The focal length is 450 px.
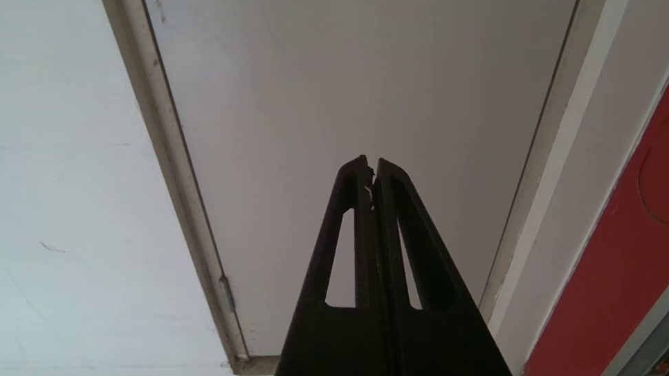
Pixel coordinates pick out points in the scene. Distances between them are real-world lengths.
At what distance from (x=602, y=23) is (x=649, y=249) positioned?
0.961 feet

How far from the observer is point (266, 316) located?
0.901 m

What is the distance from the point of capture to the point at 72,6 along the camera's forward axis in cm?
47.6

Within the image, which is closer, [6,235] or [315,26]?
[315,26]

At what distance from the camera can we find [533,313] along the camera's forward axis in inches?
33.25

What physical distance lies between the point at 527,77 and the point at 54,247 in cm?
75.4

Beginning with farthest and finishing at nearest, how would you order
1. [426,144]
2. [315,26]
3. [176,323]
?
[176,323]
[426,144]
[315,26]

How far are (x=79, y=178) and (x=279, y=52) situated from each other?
0.339 meters

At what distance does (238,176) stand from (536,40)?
43.8 centimetres

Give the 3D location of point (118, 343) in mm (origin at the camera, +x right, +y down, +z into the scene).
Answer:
(-443, 320, 909)

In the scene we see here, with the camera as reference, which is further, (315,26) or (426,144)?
(426,144)

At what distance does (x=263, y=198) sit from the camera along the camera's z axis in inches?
27.43

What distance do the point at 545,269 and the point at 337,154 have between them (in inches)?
16.53

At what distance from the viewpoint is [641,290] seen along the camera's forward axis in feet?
1.953

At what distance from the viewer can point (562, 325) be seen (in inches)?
31.44

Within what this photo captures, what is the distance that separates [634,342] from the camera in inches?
23.92

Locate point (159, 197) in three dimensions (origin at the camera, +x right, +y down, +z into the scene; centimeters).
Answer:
(-25.5, 1.3, 65.2)

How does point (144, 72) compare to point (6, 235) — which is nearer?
point (144, 72)

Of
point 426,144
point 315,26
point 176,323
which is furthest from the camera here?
point 176,323

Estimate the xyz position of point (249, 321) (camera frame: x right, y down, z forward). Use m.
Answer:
(-0.174, 0.272, 0.911)

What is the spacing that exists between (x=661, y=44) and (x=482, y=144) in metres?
0.231

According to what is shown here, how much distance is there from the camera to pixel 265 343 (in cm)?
96.7

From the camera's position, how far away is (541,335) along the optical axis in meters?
0.877
